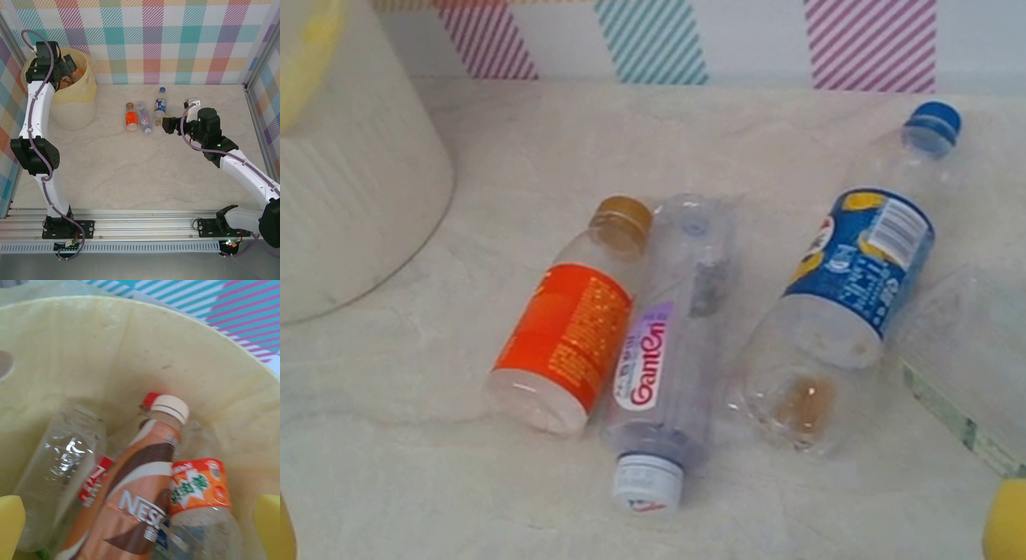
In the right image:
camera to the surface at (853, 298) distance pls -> 13 in
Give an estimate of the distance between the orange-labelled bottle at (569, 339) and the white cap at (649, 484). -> 3 in
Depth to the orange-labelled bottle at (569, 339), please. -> 14 in
